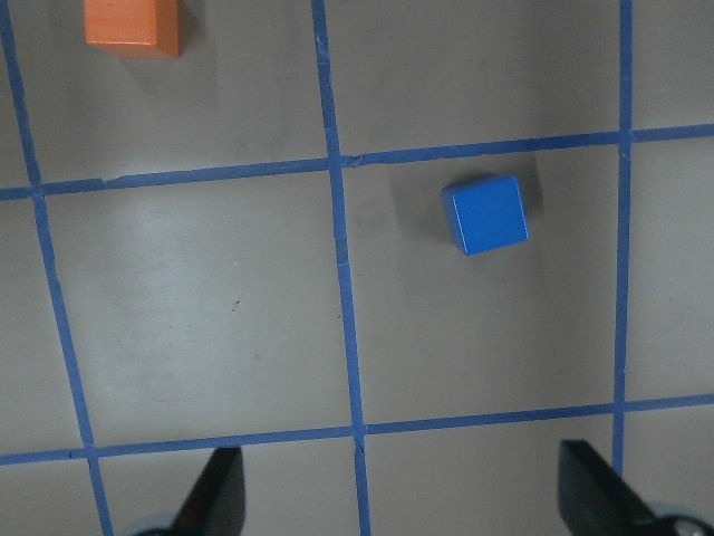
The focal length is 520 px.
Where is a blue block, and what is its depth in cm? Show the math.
Position in the image: (484, 207)
Edge pixels: (477, 180), (494, 248)
Apparent size = sqrt((494 - 477)**2 + (248 - 180)**2) = 70 px
Real size ~ 5.2 cm
Depth = focal length * real size / apparent size = 520 * 5.2 / 70 = 38.6 cm
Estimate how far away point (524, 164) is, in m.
0.424
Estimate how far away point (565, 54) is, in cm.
40.7
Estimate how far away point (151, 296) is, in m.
0.444
